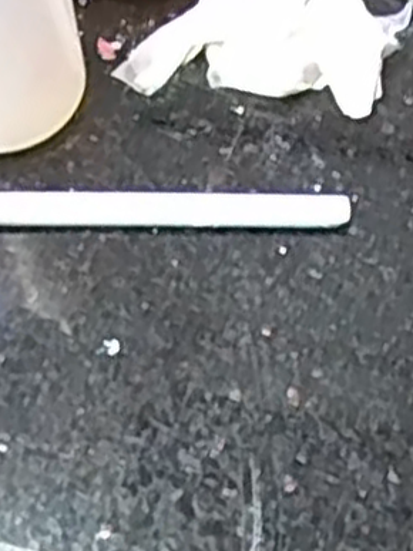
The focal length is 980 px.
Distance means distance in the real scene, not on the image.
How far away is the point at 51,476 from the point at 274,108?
0.377 ft

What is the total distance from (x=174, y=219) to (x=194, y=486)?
0.068 meters

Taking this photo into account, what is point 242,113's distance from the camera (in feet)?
0.901

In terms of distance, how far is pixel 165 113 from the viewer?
27.5cm

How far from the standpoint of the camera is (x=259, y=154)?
26.8 cm

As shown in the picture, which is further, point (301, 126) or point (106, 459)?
point (301, 126)

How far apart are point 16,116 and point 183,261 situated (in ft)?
0.188

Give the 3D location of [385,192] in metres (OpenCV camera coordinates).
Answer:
(0.048, -0.022, 0.261)

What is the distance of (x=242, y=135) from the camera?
0.889 feet

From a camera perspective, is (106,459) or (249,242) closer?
(106,459)

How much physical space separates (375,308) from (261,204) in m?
0.040

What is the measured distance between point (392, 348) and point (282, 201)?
0.048 metres

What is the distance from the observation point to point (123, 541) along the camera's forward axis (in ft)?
0.724

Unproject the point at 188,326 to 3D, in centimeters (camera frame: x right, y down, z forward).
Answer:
(-0.4, 1.2, 24.4)

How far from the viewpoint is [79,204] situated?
0.846 ft

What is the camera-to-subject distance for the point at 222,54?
27.8cm

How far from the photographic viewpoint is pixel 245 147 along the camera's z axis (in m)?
0.269

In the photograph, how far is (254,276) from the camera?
25.0cm

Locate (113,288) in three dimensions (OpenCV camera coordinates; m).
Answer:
(-0.023, 0.003, 0.249)

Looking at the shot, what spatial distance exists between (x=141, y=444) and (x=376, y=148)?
102 millimetres
